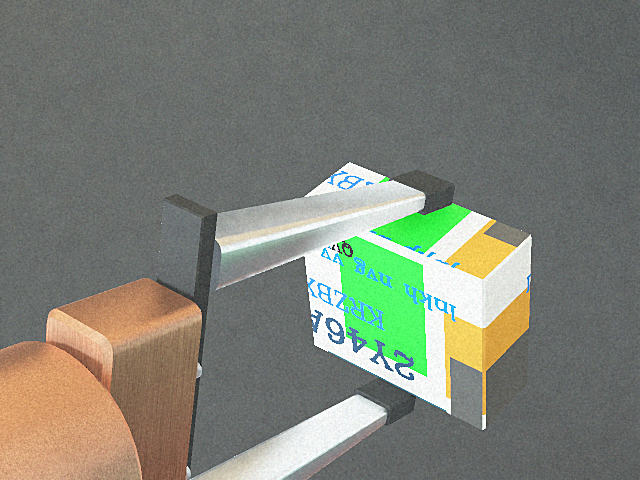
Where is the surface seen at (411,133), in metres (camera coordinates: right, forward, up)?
(0.119, 1.637, 0.138)

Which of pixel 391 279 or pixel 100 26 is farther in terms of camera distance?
pixel 100 26

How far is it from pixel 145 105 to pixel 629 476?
765 mm

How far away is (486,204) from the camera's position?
5.317 feet

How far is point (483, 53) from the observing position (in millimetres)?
1672

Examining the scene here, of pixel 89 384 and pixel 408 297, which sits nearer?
pixel 89 384

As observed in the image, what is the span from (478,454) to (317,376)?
0.717ft

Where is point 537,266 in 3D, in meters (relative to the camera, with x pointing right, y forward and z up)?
(0.277, 1.605, -0.034)

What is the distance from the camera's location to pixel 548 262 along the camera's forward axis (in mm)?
1607

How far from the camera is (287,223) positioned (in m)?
0.36

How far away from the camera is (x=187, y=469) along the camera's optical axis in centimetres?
36.0

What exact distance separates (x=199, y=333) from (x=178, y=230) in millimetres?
28

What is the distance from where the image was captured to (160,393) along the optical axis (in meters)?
0.34

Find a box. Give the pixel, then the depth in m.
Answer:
(428, 304), 0.426 m

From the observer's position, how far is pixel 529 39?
1.68 m

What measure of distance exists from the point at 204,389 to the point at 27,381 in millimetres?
1245

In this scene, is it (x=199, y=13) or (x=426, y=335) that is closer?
(x=426, y=335)

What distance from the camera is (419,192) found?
41.8 cm
